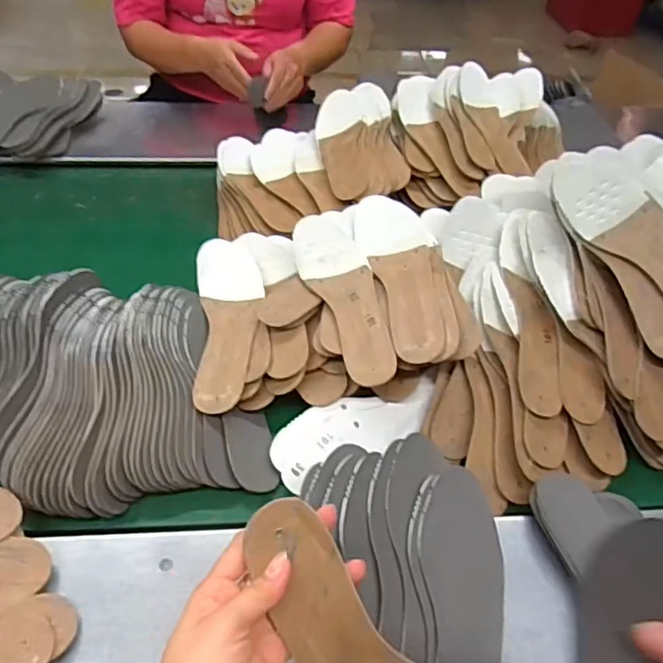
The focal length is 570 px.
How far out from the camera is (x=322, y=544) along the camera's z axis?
367mm

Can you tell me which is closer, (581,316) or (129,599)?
(129,599)

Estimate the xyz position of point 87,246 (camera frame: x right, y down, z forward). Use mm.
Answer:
(-371, -130, 860)

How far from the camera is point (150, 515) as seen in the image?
1.922 feet

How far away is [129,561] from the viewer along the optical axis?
510 mm

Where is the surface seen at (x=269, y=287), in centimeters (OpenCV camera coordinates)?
(-7.9, -5.5, 71.7)

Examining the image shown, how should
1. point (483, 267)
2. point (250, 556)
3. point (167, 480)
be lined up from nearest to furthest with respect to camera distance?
1. point (250, 556)
2. point (167, 480)
3. point (483, 267)

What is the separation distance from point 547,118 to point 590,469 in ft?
2.26

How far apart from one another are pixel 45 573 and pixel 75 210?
1.995ft

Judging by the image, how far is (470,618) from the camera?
0.47 m

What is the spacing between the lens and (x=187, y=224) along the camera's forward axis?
35.66 inches

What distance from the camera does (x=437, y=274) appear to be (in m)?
0.66

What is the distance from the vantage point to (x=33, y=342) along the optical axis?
2.112 feet

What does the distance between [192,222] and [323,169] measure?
227 millimetres

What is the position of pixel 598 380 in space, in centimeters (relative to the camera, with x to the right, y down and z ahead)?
(29.1, 5.3, 61.6)

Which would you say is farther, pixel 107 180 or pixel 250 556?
pixel 107 180

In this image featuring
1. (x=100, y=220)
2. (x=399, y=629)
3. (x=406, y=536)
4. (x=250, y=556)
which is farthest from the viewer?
(x=100, y=220)

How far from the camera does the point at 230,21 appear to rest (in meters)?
1.15

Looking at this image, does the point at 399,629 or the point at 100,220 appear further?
the point at 100,220

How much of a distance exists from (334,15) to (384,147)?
0.52 meters

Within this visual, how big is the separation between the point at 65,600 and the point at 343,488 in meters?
0.25

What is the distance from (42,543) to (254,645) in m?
0.28

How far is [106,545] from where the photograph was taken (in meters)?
0.53
